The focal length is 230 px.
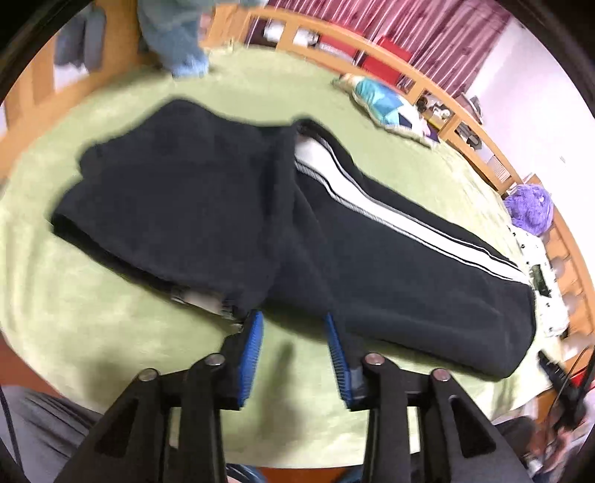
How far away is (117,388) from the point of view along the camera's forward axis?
9.4cm

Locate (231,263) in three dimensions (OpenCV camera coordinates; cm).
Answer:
(-4.1, 0.3, 14.5)

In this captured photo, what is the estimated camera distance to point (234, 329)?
148 mm

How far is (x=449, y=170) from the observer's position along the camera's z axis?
662mm

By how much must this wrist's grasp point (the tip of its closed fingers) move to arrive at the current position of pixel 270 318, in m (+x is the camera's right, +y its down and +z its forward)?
(-0.017, 0.009, 0.032)

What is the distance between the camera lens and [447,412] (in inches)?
1.86

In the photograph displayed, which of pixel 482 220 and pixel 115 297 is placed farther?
pixel 482 220

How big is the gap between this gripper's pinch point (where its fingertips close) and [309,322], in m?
0.05

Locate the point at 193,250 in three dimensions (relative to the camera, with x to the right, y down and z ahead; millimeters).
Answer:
(-66, -5, 141)

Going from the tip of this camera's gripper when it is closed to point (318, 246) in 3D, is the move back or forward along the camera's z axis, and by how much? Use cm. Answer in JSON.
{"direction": "forward", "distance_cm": 5.5}

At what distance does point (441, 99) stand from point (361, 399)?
1.27m

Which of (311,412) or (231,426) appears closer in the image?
(231,426)

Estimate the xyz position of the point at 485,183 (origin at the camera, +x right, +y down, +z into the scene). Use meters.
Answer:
(1.170, -0.460, 0.983)

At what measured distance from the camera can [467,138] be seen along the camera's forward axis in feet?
5.07

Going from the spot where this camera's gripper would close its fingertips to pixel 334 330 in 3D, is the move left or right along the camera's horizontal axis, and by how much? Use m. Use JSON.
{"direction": "right", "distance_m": 0.019}

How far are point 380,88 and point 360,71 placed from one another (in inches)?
14.52

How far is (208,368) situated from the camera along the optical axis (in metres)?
0.07

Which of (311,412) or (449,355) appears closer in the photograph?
(311,412)

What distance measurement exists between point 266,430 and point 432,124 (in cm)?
208.7

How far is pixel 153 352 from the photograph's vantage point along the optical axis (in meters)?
0.12

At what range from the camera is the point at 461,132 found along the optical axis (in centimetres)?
153.0

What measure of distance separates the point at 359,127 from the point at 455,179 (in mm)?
454

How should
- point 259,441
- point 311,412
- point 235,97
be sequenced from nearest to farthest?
point 259,441, point 311,412, point 235,97

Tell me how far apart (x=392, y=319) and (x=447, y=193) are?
0.52 meters

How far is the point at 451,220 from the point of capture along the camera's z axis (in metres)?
0.41

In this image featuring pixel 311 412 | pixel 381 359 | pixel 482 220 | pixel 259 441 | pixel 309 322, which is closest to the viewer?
pixel 381 359

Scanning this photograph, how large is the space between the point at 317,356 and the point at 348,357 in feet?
0.28
